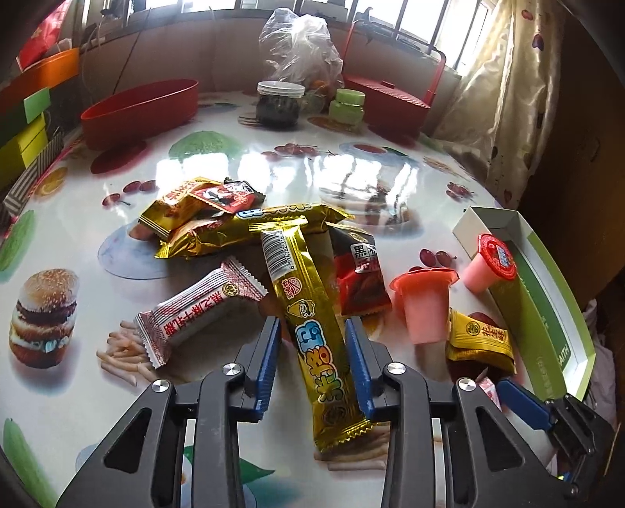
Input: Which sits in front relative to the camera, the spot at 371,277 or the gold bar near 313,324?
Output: The gold bar near 313,324.
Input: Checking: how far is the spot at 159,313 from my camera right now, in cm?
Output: 10.4 cm.
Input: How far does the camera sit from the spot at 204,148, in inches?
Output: 9.3 in.
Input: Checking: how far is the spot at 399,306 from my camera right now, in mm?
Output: 156 mm.
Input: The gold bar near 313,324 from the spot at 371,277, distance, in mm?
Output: 54 mm.
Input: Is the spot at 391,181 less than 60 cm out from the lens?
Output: Yes.
